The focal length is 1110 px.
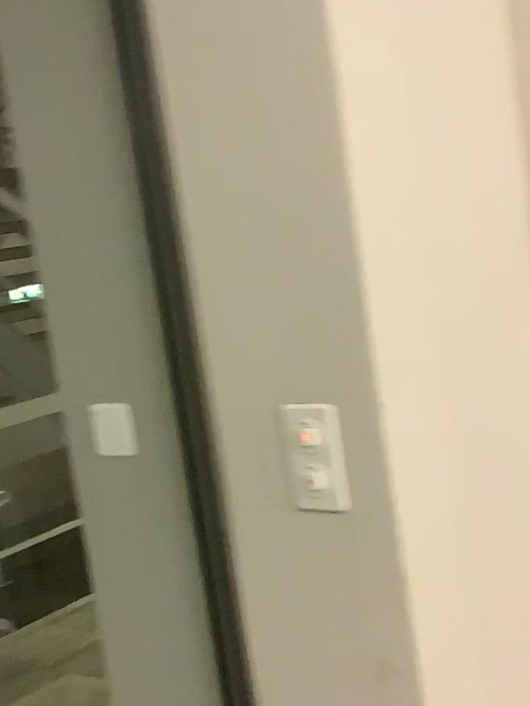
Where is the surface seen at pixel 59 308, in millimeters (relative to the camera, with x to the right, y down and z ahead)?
(-320, -70, 1715)

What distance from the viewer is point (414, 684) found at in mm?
1410

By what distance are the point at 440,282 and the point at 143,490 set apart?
59 centimetres

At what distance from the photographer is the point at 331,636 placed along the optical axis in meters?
1.51

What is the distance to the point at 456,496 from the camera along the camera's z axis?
1.43m

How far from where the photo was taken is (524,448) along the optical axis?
5.20 ft

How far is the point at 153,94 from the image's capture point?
1527 millimetres

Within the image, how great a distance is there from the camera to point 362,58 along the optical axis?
132cm

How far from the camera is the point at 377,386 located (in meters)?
1.36

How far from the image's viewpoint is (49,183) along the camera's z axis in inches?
67.0

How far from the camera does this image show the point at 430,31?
1.41m

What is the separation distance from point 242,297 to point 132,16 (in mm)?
423

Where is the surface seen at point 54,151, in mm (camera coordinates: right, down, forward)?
(-323, -309, 1684)

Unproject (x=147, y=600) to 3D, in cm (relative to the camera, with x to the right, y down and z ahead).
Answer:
(-18, 39, 174)

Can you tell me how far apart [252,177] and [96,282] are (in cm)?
35
